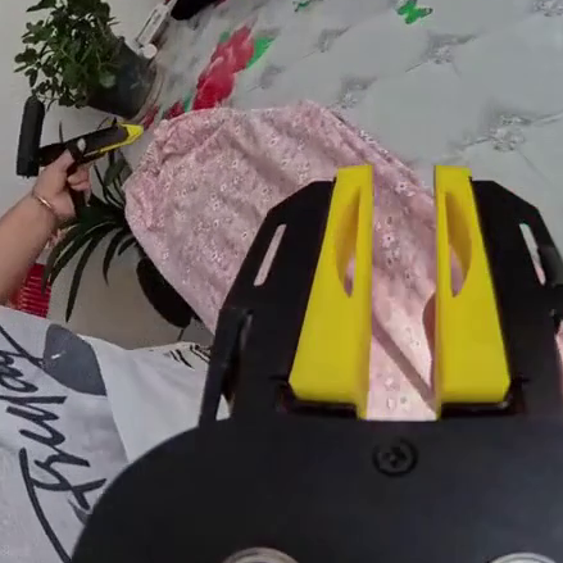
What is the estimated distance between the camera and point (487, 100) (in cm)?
23.7

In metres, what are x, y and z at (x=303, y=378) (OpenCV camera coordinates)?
(0.004, 0.019, 0.070)

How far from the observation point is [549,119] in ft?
0.648

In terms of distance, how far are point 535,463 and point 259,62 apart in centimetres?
62.2

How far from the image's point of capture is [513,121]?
220mm

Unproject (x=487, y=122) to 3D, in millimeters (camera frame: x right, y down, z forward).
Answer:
(166, -125, 237)

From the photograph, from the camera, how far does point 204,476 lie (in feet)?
0.183

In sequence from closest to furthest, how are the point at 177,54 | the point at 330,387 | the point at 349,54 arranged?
the point at 330,387, the point at 349,54, the point at 177,54

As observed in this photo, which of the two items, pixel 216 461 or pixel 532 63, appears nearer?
pixel 216 461

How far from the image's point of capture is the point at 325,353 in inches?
2.85

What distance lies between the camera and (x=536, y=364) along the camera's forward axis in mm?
57

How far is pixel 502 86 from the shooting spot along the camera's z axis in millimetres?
227

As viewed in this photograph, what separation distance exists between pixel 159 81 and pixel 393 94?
0.857m

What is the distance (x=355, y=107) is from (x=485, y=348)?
0.354 metres

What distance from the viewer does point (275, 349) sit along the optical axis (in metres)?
0.076

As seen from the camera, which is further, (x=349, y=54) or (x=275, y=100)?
(x=275, y=100)

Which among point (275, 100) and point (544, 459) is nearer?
point (544, 459)

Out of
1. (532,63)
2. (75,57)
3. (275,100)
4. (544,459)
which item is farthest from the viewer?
(75,57)

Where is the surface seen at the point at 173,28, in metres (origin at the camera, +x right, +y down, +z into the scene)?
(-0.412, -0.789, 0.996)

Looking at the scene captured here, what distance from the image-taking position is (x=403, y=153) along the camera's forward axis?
299 millimetres

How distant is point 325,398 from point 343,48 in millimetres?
446

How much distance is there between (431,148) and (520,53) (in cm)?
12.0

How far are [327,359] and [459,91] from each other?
0.978 feet
